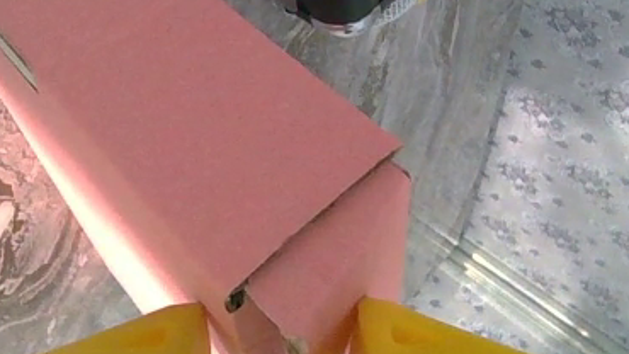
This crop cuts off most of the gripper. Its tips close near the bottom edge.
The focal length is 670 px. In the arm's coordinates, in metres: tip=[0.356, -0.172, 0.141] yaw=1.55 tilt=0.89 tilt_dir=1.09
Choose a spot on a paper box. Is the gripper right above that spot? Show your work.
Paper box: pixel (226, 184)
Spot straight below the gripper: (272, 339)
Gap right in the image ≈ 0.005 m, ignoring height (the point only appears left of the landing spot because of the viewpoint)
Gap up in the image ≈ 0.022 m
Image right, in the arm's axes = (cos(yaw), sin(yaw)) = (cos(1.55), sin(1.55)) = (0.021, 1.000)
Image up, in the arm's axes = (-sin(yaw), cos(yaw)) = (-1.000, 0.021)
Move = gap right · image right + gap up · image up = 0.005 · (0.021, 1.000) + 0.022 · (-1.000, 0.021) = (-0.022, 0.005) m
Goal = tip + move = (0.356, -0.172) + (-0.022, 0.005) = (0.334, -0.167) m
Distance to move = √((-0.022)² + 0.005²) = 0.023 m
Lined up (within 0.02 m)? 0.023 ≥ 0.02, so no
